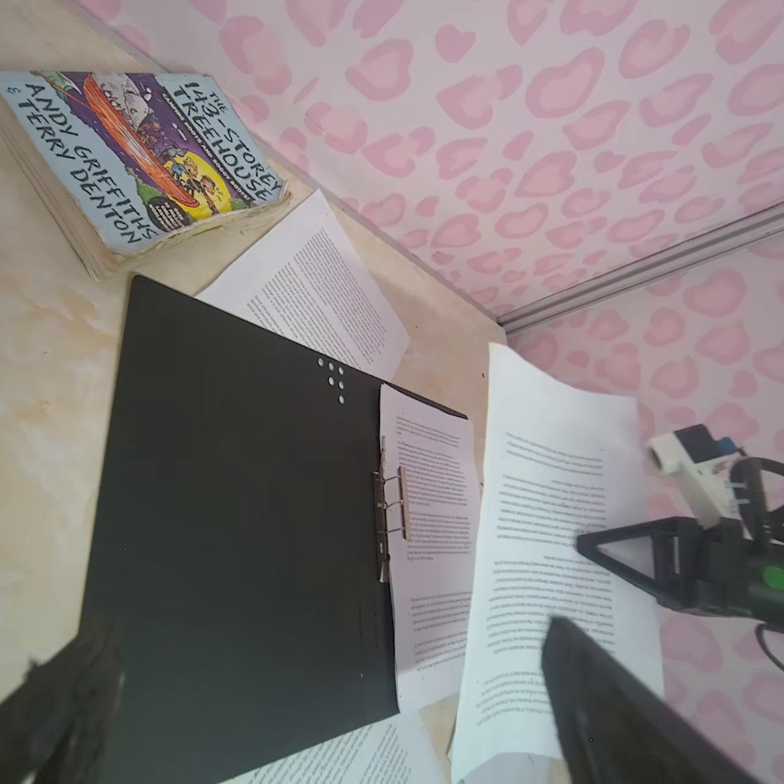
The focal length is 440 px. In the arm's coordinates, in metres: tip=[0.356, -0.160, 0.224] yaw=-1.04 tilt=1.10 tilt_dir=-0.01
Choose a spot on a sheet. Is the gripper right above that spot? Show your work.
Sheet: pixel (298, 284)
Spot straight below the gripper: (34, 617)
Gap right in the picture: about 0.170 m
Gap up in the picture: about 0.282 m
Picture right, in the arm's axes = (cos(yaw), sin(yaw)) = (cos(-1.04), sin(-1.04)) = (0.506, -0.862)
Picture up, in the arm's axes = (-sin(yaw), cos(yaw)) = (0.862, 0.506)
Move = gap right * picture right + gap up * picture up = 0.170 * (0.506, -0.862) + 0.282 * (0.862, 0.506) = (0.329, -0.004) m
Target = tip + move = (0.356, -0.160) + (0.329, -0.004) = (0.685, -0.164) m
Length of the move = sqrt(0.329^2 + (-0.004)^2) = 0.329 m
Lined up (within 0.02 m)? 0.329 >= 0.02, so no
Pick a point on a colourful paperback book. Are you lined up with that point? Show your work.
Colourful paperback book: pixel (142, 161)
Spot straight below the gripper: (34, 617)
Gap right in the picture: about -0.003 m
Gap up in the picture: about 0.281 m
Picture right, in the arm's axes = (cos(yaw), sin(yaw)) = (cos(-1.04), sin(-1.04)) = (0.506, -0.862)
Picture up, in the arm's axes = (-sin(yaw), cos(yaw)) = (0.862, 0.506)
Move = gap right * picture right + gap up * picture up = -0.003 * (0.506, -0.862) + 0.281 * (0.862, 0.506) = (0.241, 0.145) m
Target = tip + move = (0.356, -0.160) + (0.241, 0.145) = (0.597, -0.015) m
Length of the move = sqrt(0.241^2 + 0.145^2) = 0.281 m
Lined up (within 0.02 m)? 0.281 >= 0.02, so no
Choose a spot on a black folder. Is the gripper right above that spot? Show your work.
Black folder: pixel (242, 597)
Spot straight below the gripper: (34, 617)
Gap right in the picture: about 0.128 m
Gap up in the picture: about 0.008 m
Picture right, in the arm's axes = (cos(yaw), sin(yaw)) = (cos(-1.04), sin(-1.04)) = (0.506, -0.862)
Picture up, in the arm's axes = (-sin(yaw), cos(yaw)) = (0.862, 0.506)
Move = gap right * picture right + gap up * picture up = 0.128 * (0.506, -0.862) + 0.008 * (0.862, 0.506) = (0.072, -0.106) m
Target = tip + move = (0.356, -0.160) + (0.072, -0.106) = (0.428, -0.266) m
Length of the move = sqrt(0.072^2 + (-0.106)^2) = 0.128 m
Lined up (within 0.02 m)? 0.128 >= 0.02, so no
